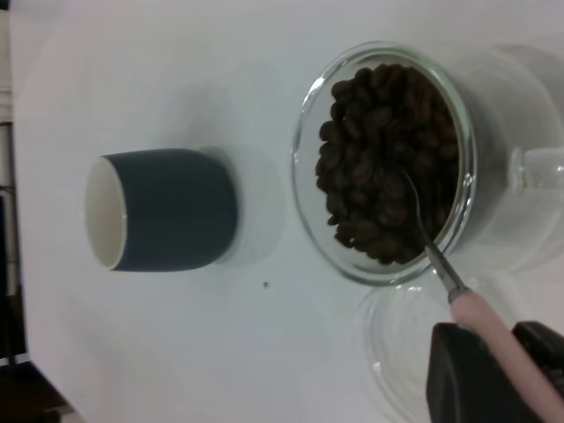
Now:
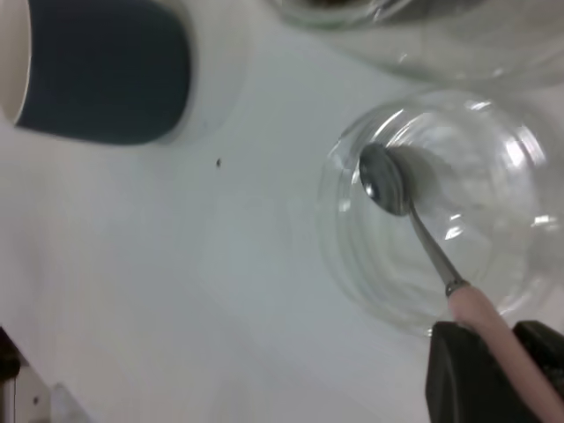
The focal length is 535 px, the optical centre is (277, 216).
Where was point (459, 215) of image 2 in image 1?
hidden
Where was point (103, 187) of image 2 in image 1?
[163, 288]
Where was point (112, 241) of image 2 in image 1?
[174, 334]
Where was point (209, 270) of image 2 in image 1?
[263, 367]
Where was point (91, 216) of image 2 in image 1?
[153, 310]
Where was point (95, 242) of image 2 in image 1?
[158, 333]
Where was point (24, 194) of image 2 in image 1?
[84, 283]
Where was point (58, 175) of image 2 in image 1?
[119, 272]
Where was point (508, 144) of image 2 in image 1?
hidden
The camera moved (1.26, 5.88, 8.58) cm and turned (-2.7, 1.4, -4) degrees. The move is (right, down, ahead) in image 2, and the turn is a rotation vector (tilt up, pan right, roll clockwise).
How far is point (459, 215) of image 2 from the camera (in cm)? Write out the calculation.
Same point in image 1: hidden, so can't triangulate
Estimated depth ≈ 18.3 cm
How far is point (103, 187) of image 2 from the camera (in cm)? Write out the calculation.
Same point in image 1: (163, 288)
Lens distortion: small
Corrected for the turn = (163, 288) rotated by (2.7, -1.4, 4) degrees = (146, 254)
Parallax in y = 254 - 187 = 67 px
Pixels from centre = 254 - 216 = 38 px
Depth = (focal length * move down - pixels from centre * move ahead) / parallax = (535 * 5.88 - 38 * 8.58) / 67 = (3145.8 - 326.04) / 67 = 2819.76 / 67 = 42.1 cm
